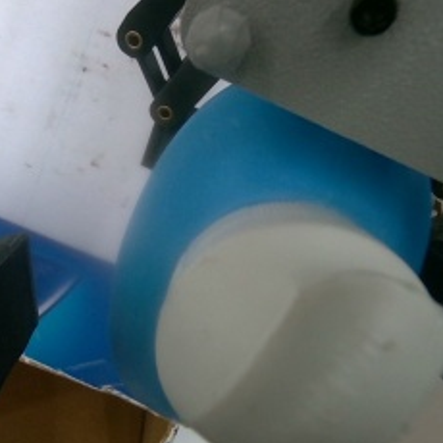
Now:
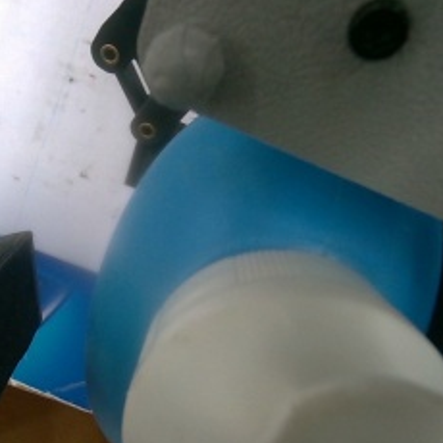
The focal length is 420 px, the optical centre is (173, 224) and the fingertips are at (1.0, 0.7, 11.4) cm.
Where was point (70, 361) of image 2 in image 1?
[81, 341]
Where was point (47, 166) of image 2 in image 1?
[58, 154]
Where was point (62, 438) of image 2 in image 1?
[69, 420]
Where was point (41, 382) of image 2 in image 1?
[53, 359]
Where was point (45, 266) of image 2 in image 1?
[56, 253]
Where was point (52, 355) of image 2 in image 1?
[64, 335]
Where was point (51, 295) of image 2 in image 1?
[56, 285]
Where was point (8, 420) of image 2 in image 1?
[17, 401]
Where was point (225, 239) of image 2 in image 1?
[242, 193]
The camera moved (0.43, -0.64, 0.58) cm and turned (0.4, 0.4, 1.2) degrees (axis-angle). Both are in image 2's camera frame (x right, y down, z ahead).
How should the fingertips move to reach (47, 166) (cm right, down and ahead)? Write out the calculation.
Same point in image 1: (58, 154)
Lens distortion: small
Corrected for the turn = (58, 154) rotated by (-0.4, -0.4, -1.2) degrees = (54, 159)
Shift in x = 54 − 47 = 7 px, too small to triangulate
Depth by eye ≈ 35.0 cm
Right of the camera = (x − centre x) × depth / focal length = (47 − 173) × 35.0 / 420 = -10.5 cm
Down from the camera = (y − centre y) × depth / focal length = (166 − 224) × 35.0 / 420 = -4.8 cm
Offset = (right, down, depth) − fingertips = (-10.5, -4.8, 35.0) − (1.0, 0.7, 11.4) = (-11.5, -5.5, 23.6) cm
Between the fingers? no
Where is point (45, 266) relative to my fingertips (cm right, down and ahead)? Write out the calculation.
Same point in image 1: (56, 253)
Lens distortion: small
Corrected for the turn = (56, 253) rotated by (-0.4, -0.4, -1.2) degrees = (53, 258)
Shift in x = 53 − 45 = 8 px, too small to triangulate
Depth by eye ≈ 34.5 cm
Right of the camera = (x − centre x) × depth / focal length = (45 − 173) × 34.5 / 420 = -10.5 cm
Down from the camera = (y − centre y) × depth / focal length = (266 − 224) × 34.5 / 420 = 3.5 cm
Offset = (right, down, depth) − fingertips = (-10.5, 3.5, 34.5) − (1.0, 0.7, 11.4) = (-11.5, 2.8, 23.1) cm
Between the fingers? no
